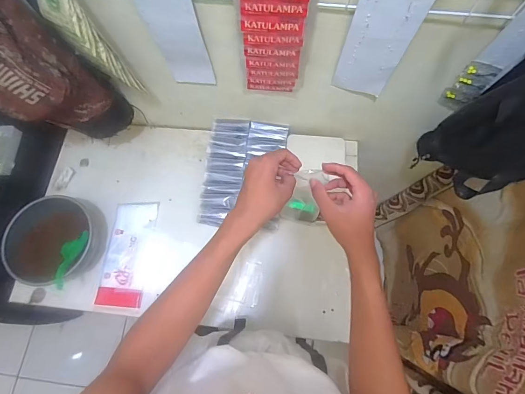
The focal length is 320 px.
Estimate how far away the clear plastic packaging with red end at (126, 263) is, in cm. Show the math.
Edge pixels: (135, 203), (116, 309)
Actual span ≈ 26.3 cm
Span in pixels = √((135 − 116)² + (309 − 203)²) = 108 px
Depth = focal length × actual span ÷ span in pixels = 320 × 26.3 ÷ 108 = 77.9 cm
